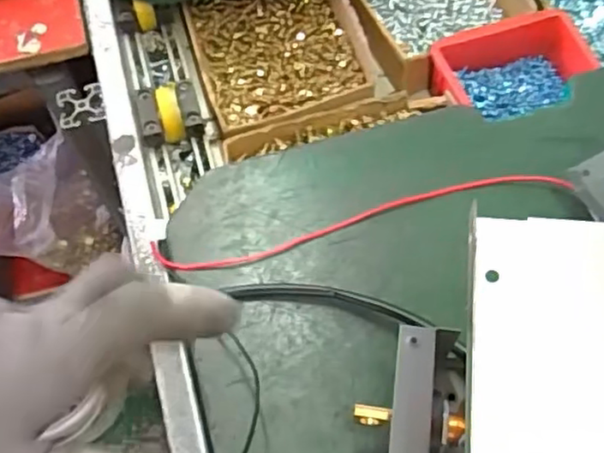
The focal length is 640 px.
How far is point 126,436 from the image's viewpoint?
1150 millimetres

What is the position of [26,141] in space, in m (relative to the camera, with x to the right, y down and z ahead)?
(-0.405, -0.124, 0.957)

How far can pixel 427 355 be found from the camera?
349 mm

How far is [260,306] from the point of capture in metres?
0.439

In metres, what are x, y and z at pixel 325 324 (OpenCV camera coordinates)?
(0.016, 0.066, 0.431)

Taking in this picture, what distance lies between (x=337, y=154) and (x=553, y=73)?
0.258 m

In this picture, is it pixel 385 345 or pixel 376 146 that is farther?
pixel 376 146

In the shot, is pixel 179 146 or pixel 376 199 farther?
pixel 179 146

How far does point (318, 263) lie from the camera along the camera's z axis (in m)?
0.450

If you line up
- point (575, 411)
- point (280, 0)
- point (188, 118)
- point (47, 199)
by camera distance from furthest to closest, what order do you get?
point (47, 199) > point (280, 0) > point (188, 118) > point (575, 411)

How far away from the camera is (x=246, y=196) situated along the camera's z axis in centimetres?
48.2

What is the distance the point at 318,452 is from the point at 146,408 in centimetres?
85.0

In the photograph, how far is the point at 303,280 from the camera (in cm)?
44.4

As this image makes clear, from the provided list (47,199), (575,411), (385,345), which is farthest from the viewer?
(47,199)

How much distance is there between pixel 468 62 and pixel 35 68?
15.84 inches

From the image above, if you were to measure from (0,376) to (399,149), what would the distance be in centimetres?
34.6

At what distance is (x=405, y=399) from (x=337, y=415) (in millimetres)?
65

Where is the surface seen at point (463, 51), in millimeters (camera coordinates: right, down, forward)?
(148, -159, 591)

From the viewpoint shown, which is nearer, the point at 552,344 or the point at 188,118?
the point at 552,344

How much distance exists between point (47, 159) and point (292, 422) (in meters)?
0.515

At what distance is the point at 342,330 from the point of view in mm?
429

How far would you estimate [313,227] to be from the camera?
466 mm

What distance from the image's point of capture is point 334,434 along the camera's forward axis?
1.292ft
